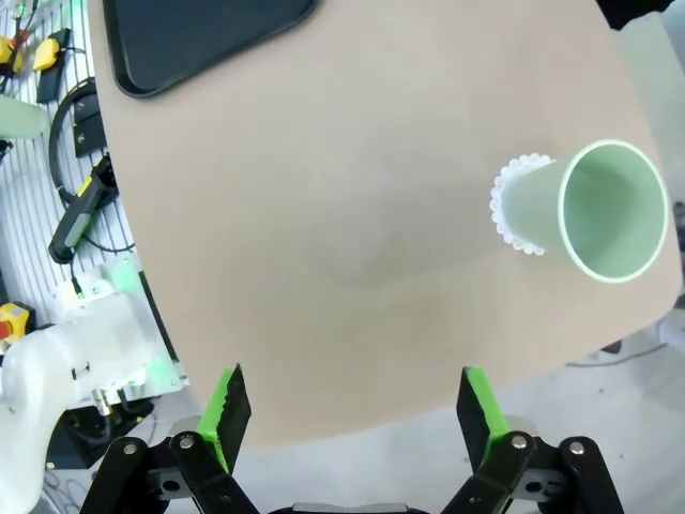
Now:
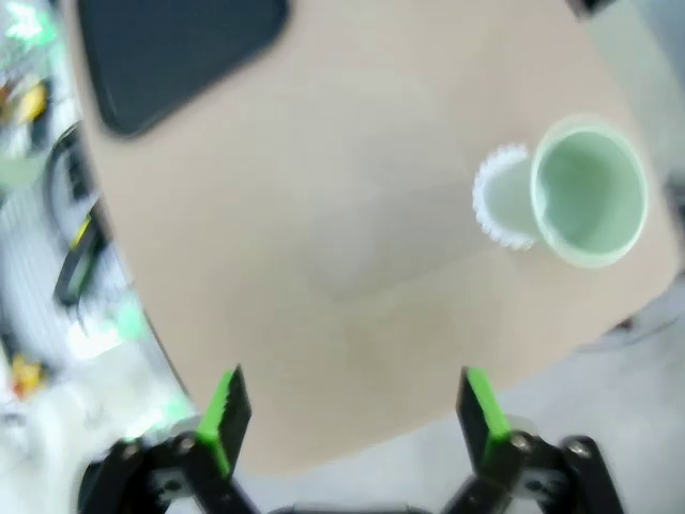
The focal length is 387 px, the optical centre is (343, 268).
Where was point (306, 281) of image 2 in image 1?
[311, 261]
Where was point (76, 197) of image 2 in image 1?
[81, 152]
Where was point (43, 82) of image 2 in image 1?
[57, 35]
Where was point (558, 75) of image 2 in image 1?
[589, 85]
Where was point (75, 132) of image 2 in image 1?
[86, 87]
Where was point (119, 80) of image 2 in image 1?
[137, 37]
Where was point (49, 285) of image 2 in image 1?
[46, 238]
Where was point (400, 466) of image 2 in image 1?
[378, 450]
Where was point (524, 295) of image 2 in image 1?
[528, 300]
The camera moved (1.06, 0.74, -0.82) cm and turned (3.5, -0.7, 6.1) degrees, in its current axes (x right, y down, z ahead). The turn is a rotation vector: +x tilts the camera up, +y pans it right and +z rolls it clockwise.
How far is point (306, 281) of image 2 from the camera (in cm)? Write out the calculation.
In image 1: (311, 261)
Lens distortion: small
Without the rotation = (311, 261) rotated by (-3.5, 0.7, -6.1) degrees = (316, 288)
Parallax in x = 316 − 306 = 10 px
Pixels from centre = 316 − 343 = -27 px
Depth = (focal length × move right − pixels from centre × move ahead) / parallax = (387 × 1.06 − (-27) × (-0.82)) / 10 = (410.22 − 22.14) / 10 = 388.08 / 10 = 38.8 cm
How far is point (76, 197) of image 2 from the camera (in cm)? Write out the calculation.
In image 1: (81, 152)
Lens distortion: too large to triangulate
Depth ≈ 56.0 cm
